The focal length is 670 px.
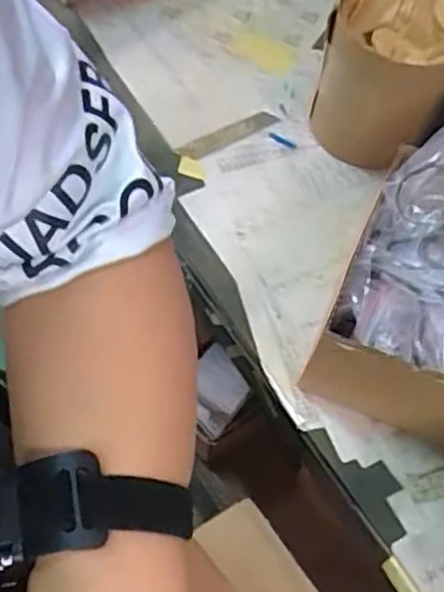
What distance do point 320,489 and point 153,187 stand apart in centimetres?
69.8

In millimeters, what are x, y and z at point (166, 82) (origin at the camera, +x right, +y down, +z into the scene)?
(-57, -204, 731)

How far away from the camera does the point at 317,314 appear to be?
0.583 meters

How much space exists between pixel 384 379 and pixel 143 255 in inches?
10.84

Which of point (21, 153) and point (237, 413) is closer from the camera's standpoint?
point (21, 153)

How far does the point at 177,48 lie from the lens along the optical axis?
730 millimetres

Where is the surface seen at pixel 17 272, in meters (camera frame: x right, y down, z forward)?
(-0.078, -0.007, 0.263)

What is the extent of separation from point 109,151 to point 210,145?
0.440 m

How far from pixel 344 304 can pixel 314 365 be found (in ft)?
0.164

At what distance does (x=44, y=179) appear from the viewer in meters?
0.241

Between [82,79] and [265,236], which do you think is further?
[265,236]

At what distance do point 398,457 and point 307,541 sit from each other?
44.7 centimetres

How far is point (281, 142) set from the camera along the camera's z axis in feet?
2.261

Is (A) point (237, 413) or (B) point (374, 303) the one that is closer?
(B) point (374, 303)

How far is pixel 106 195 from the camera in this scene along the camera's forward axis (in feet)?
0.866

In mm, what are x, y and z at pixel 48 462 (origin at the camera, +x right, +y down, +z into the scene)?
(-65, 62, 242)

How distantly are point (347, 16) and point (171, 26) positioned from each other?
19.9cm

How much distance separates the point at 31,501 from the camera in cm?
24.7

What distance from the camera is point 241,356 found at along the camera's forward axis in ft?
1.892

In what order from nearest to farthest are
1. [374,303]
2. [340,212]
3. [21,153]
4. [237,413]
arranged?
[21,153]
[374,303]
[340,212]
[237,413]

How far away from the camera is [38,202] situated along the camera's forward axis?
0.246 metres

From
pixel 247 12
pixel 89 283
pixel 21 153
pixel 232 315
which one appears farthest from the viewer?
pixel 247 12

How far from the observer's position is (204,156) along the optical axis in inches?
26.58
